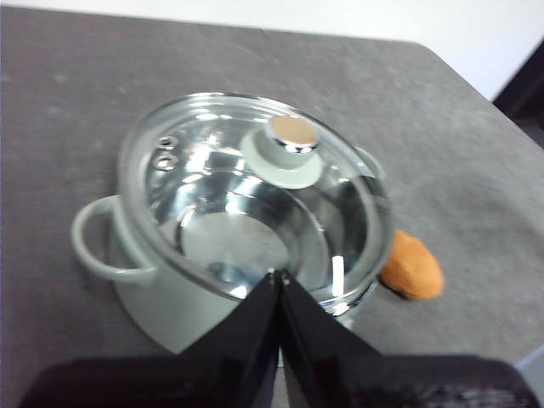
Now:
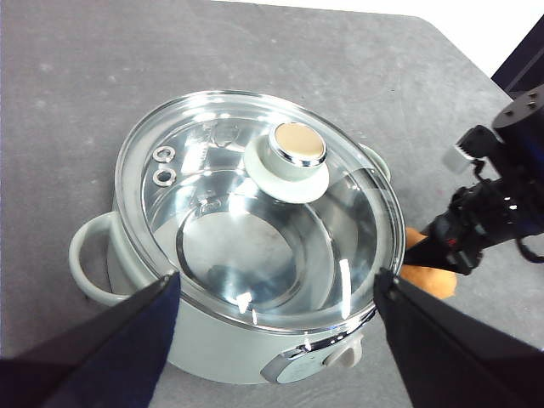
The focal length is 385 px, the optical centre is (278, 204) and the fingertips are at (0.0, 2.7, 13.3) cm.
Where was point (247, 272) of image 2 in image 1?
[243, 264]
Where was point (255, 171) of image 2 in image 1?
[252, 161]
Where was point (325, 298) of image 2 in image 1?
[316, 284]
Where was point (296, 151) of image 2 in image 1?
[290, 140]
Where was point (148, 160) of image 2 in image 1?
[152, 149]
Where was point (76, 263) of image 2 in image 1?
[79, 240]
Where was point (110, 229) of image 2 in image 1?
[113, 211]
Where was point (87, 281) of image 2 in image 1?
[89, 256]
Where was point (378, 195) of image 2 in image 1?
[368, 188]
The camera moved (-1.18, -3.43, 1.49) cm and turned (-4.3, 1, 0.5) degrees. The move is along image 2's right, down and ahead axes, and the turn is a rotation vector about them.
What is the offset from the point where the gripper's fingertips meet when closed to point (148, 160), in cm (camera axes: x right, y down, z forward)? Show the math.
Match in image 1: (152, 149)
Lens distortion: small
Corrected for the turn = (152, 149) rotated by (4.3, -1, -0.5) degrees = (142, 120)
Disparity in y = 120 - 160 = -40 px
Pixels from centre = 120 - 204 = -84 px
Depth = (focal length * move down - pixels from centre * move ahead) / disparity = (385 * (-3.43) - (-84) * 1.49) / (-40) = (-1320.55 - (-125.16)) / (-40) = -1195.39 / (-40) = 29.9 cm
Right of the camera = (x - centre x) * depth / focal length = (148 - 278) * 29.9 / 385 = -10.1 cm
Down from the camera = (y - centre y) * depth / focal length = (160 - 204) * 29.9 / 385 = -3.4 cm
Offset = (right, down, depth) - fingertips = (-10.1, -3.4, 29.9) - (0.0, 2.7, 13.3) = (-10.1, -6.1, 16.6) cm
Between the fingers? no
